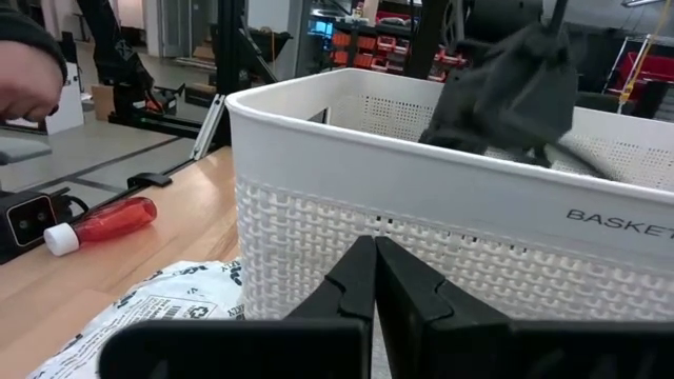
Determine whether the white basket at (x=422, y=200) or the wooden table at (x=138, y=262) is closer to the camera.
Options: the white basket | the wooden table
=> the white basket
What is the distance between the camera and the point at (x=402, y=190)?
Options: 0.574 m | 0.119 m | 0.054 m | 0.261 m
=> 0.119 m
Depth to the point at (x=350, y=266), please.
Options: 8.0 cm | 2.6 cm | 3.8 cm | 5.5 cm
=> 8.0 cm
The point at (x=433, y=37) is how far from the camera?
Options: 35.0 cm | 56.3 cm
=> 56.3 cm
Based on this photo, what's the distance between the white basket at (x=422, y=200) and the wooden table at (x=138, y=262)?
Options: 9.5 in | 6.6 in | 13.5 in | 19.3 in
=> 13.5 in
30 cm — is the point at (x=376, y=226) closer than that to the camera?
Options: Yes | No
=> Yes
